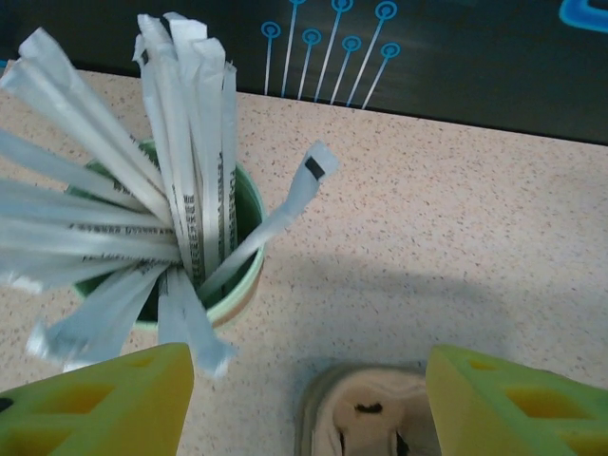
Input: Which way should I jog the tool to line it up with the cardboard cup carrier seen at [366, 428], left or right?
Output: Right
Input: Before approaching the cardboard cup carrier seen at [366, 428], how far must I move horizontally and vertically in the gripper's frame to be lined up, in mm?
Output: Right 41 mm and down 172 mm
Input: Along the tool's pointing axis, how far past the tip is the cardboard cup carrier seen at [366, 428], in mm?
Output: About 100 mm
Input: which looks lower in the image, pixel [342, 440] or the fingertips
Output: Pixel [342, 440]
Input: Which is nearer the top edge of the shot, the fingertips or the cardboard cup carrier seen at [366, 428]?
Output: The fingertips
